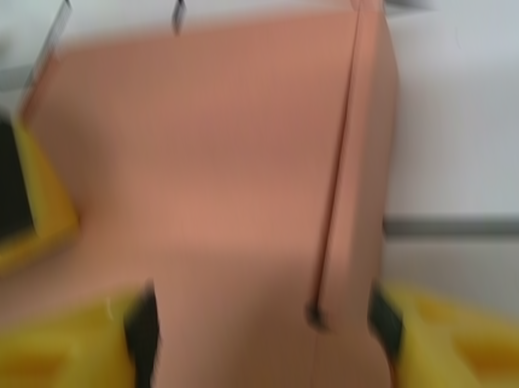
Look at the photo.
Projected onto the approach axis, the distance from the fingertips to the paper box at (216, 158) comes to 6.4 cm.
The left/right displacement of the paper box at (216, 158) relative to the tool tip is 1.3 cm left.
